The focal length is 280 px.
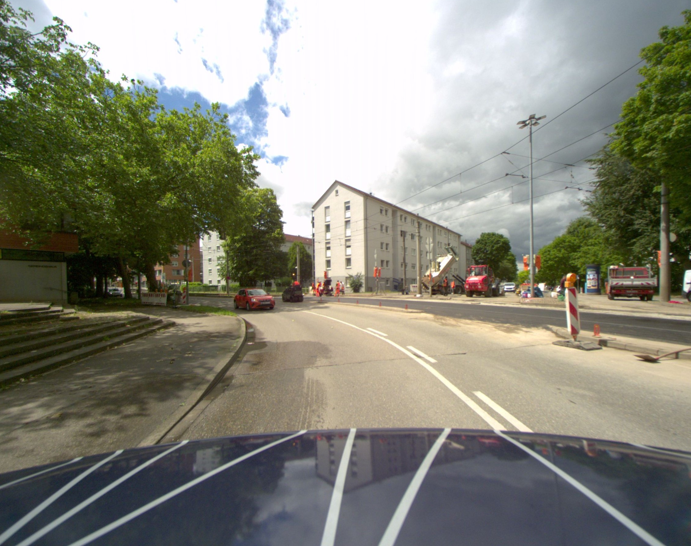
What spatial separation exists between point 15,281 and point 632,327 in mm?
31532

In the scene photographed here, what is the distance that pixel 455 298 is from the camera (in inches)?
837

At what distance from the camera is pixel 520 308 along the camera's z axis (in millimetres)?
13830

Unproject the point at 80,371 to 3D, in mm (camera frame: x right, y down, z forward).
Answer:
(-4975, 1863, 5328)

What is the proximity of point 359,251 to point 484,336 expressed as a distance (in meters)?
32.8

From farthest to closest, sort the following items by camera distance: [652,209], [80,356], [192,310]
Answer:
[652,209] → [192,310] → [80,356]

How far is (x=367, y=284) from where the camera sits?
39.7 meters

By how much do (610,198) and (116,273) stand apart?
189ft

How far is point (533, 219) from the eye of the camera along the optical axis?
18793 mm

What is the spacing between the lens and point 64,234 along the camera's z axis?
65.9 ft

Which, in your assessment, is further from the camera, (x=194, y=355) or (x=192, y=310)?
(x=192, y=310)

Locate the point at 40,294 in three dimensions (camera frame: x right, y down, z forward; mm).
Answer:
(-20449, 1494, 19388)

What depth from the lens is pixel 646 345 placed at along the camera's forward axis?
593 centimetres

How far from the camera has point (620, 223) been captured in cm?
3014

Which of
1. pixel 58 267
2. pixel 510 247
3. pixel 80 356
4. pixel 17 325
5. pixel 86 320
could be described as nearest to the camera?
pixel 80 356

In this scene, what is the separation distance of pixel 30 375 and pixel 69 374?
1.54 ft

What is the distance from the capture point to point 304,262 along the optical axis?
77.0m

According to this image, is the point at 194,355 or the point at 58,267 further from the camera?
the point at 58,267

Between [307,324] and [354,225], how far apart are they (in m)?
30.6

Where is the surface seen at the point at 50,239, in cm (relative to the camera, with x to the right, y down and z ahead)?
(-1759, -194, 1741)

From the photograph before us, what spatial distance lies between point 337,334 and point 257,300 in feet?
32.9

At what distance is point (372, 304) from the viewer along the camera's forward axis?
19.9 m

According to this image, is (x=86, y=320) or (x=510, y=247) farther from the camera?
(x=510, y=247)
